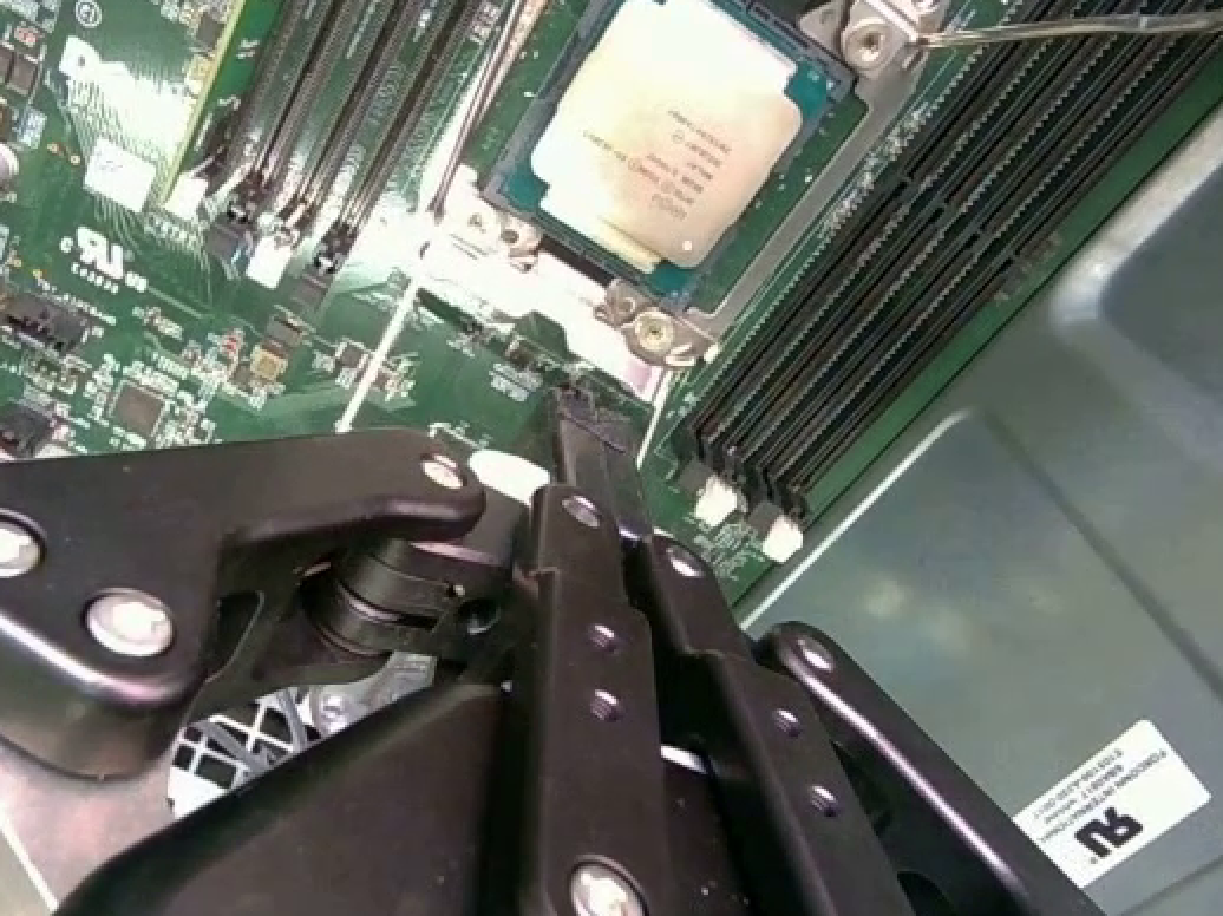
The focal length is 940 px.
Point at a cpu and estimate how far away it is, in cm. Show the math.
Position in the image: (671, 149)
Opposite edges: (580, 68), (756, 194)
Size in the image = √((756 − 580)² + (194 − 68)²) = 216 px
Physical size ≈ 4.3 cm
Depth = focal length × physical size ÷ size in the image = 940 × 4.3 ÷ 216 = 18.7 cm
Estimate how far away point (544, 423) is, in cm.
16.3
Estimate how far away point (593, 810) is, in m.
0.072
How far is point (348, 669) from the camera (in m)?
0.112
